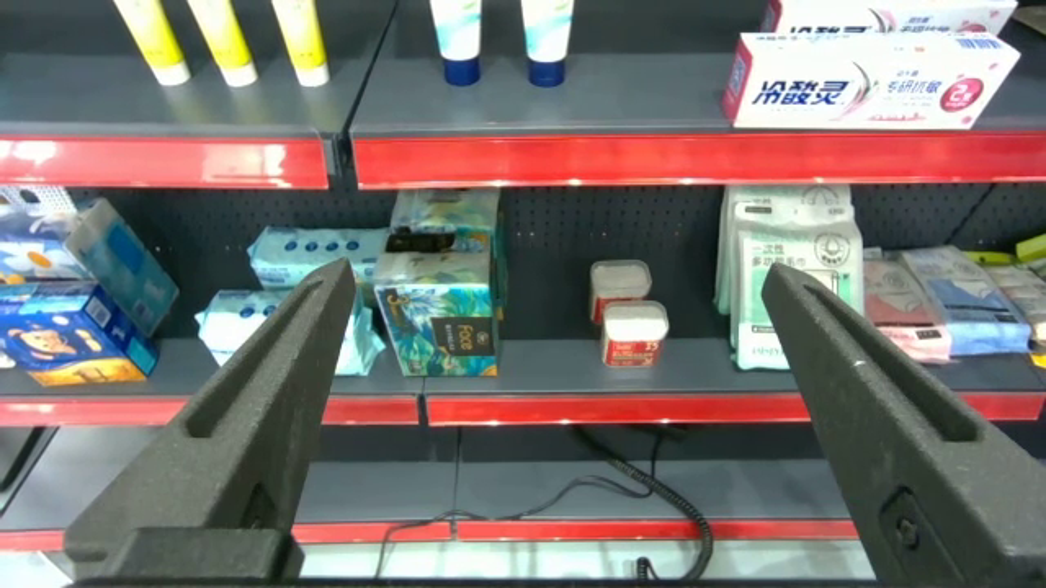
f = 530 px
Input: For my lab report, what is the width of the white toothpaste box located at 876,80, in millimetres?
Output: I'd put it at 68 millimetres.
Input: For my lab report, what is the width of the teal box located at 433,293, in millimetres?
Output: I'd put it at 127 millimetres.
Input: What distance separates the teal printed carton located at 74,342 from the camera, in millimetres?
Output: The camera is 667 millimetres from the teal printed carton located at 74,342.
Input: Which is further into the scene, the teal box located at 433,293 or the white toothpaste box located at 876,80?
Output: The teal box is further.
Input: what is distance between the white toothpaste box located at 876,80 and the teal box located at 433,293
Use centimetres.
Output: Close to 44.8 centimetres.
